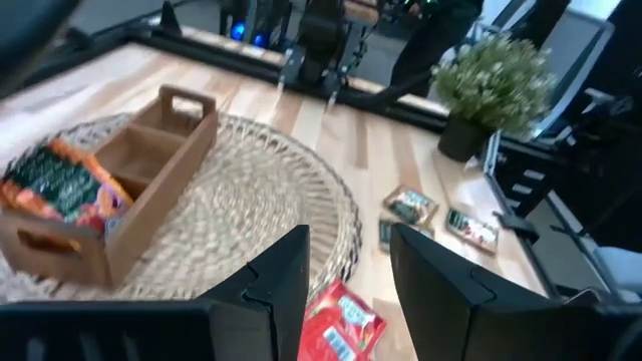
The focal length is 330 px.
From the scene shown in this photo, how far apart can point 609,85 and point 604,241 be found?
0.983m

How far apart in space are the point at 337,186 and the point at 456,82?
10.58 inches

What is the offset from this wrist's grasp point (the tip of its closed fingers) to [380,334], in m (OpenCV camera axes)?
(0.042, 0.118, 0.183)

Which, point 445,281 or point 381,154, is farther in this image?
point 381,154

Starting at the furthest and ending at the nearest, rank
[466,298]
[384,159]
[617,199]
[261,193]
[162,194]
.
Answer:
[617,199] > [384,159] > [261,193] > [162,194] > [466,298]

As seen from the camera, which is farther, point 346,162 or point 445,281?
point 346,162

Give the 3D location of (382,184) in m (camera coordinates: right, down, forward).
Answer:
(0.090, 0.001, 0.491)

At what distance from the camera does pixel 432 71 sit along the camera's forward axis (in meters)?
0.572

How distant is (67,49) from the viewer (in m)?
0.519

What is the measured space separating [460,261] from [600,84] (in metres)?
2.727

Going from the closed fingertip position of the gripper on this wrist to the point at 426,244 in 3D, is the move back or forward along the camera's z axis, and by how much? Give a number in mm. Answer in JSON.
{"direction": "back", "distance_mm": 23}

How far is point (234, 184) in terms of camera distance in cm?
39.8

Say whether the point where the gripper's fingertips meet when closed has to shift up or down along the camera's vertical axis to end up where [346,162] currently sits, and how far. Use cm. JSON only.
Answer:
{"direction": "up", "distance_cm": 5.1}

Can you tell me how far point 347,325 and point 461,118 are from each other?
421mm

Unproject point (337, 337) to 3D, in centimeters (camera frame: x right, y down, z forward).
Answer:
(1.2, 13.0, 27.4)

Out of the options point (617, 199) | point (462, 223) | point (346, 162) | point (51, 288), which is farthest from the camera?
point (617, 199)

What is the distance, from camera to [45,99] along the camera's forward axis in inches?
16.99

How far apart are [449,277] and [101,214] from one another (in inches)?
11.28

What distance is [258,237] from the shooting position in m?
0.345

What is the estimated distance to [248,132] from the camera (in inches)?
19.46

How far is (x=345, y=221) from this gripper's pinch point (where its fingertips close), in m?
0.292

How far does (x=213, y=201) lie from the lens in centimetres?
36.6

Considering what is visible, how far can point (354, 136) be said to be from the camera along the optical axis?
0.581 m

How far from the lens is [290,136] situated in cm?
51.7

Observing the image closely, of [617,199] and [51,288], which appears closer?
[51,288]

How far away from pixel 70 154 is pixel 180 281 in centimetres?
13.8

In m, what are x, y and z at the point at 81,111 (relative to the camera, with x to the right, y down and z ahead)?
(-0.325, -0.097, 0.433)
